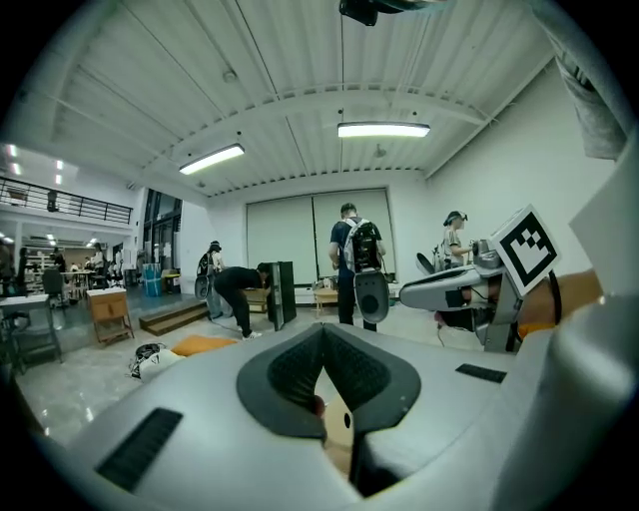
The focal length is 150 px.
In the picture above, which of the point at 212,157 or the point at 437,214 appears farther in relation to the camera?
the point at 437,214

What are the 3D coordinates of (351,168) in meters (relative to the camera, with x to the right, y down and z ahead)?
(0.728, -1.898, 3.085)

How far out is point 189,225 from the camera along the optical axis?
3.689 metres

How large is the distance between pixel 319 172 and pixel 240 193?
213.0 cm

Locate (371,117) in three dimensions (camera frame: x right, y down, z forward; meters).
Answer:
(0.734, -1.899, 1.620)

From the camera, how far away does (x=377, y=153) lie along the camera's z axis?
2022 mm

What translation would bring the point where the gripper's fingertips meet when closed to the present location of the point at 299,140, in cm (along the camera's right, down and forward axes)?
(-34.0, -186.9, 197.7)

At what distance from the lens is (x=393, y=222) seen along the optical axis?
3.157 meters

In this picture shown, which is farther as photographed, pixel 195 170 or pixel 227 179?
pixel 227 179

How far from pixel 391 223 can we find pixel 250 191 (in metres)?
3.571

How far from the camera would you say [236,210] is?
3528mm

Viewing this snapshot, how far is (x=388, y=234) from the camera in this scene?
3.319 metres

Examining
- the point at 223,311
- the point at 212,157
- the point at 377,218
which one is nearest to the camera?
the point at 212,157

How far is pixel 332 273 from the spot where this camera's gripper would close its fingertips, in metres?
3.419

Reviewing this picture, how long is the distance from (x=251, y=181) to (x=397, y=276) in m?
4.091

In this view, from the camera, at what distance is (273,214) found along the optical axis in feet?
11.936

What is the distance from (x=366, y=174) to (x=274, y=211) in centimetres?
242.5

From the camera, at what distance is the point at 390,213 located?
321.9 centimetres

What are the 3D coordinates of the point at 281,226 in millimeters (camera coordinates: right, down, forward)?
(-953, -650, 3619)

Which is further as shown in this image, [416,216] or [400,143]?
[416,216]

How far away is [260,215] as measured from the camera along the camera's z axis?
366.7 centimetres

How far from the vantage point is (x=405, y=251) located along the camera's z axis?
121.93 inches

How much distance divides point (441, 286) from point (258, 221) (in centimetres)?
400.7

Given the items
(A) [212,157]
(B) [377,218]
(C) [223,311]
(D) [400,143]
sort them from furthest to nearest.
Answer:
1. (B) [377,218]
2. (C) [223,311]
3. (D) [400,143]
4. (A) [212,157]

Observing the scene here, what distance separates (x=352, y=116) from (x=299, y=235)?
2621 millimetres

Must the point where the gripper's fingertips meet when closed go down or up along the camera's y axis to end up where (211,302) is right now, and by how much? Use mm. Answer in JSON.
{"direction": "down", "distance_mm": 987}

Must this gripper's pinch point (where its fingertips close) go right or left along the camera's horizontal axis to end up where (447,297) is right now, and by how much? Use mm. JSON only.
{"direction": "right", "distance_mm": 161}
